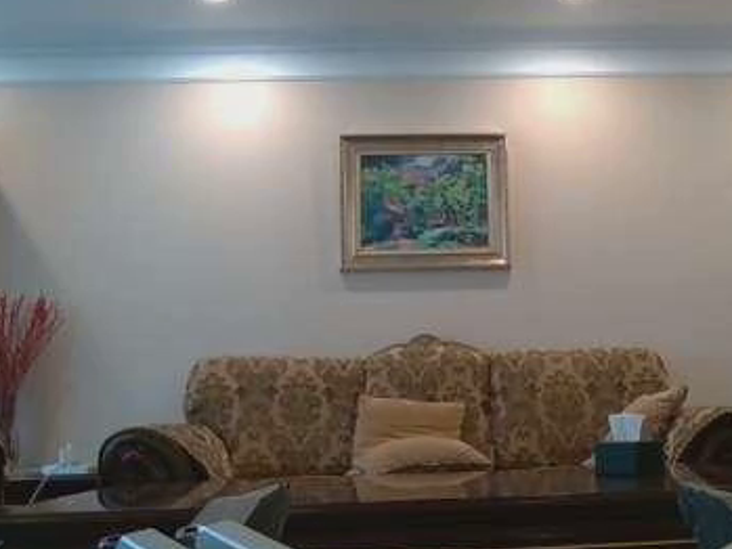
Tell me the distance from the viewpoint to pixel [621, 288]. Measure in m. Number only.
3.842

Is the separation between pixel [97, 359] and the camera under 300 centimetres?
No

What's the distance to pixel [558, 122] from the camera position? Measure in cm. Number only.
401.8

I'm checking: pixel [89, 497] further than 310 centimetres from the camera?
No

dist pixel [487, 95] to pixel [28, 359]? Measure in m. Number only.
2.465

